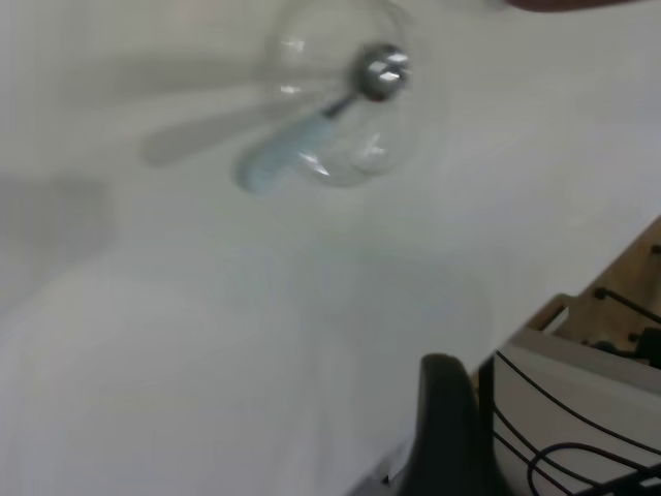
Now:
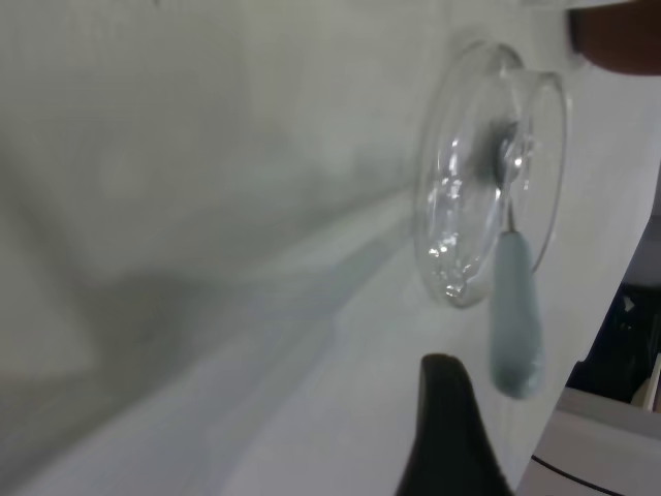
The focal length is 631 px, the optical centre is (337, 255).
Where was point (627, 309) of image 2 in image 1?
out of view
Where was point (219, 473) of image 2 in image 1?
[95, 247]
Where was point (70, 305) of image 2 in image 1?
out of view
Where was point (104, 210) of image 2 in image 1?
out of view
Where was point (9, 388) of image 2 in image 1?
out of view
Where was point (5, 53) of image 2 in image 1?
out of view
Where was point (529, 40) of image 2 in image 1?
out of view
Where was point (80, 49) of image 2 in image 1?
out of view
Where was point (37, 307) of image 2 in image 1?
out of view
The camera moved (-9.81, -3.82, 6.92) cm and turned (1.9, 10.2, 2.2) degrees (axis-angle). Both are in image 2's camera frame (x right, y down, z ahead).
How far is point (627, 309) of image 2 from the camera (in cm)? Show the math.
Match in image 1: out of view, so can't triangulate
Depth by eye ≈ 442.4 cm
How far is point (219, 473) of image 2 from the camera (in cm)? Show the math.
Match in image 1: (95, 247)
Lens distortion: small
Corrected for the turn = (95, 247) rotated by (-1.9, -10.2, -2.2) degrees = (-45, 281)
Shift in x = -45 − 219 = -264 px
Pixels from centre = -45 − 337 = -382 px
Depth = (focal length × move right − pixels from centre × move ahead) / shift = (631 × (-9.81) − (-382) × 6.92) / (-264) = (-6190.11 − (-2643.44)) / (-264) = -3546.67 / (-264) = 13.4 cm
